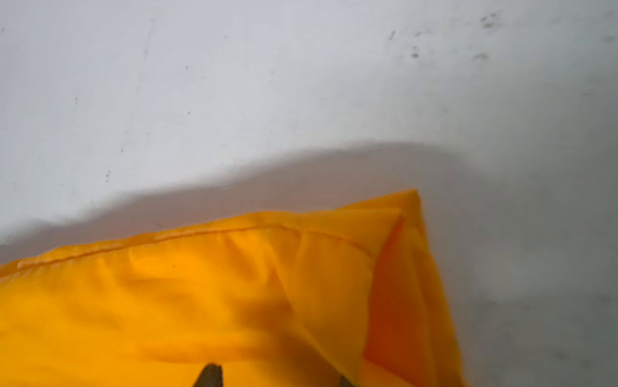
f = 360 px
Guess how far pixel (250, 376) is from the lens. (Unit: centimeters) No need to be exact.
11 centimeters

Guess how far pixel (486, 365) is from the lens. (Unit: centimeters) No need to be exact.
9 centimeters

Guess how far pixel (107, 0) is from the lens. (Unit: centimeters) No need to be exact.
19 centimeters

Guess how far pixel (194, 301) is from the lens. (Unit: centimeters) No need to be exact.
12 centimeters

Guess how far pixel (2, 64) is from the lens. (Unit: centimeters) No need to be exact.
24 centimeters

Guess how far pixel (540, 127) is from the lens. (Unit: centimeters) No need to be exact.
9 centimeters

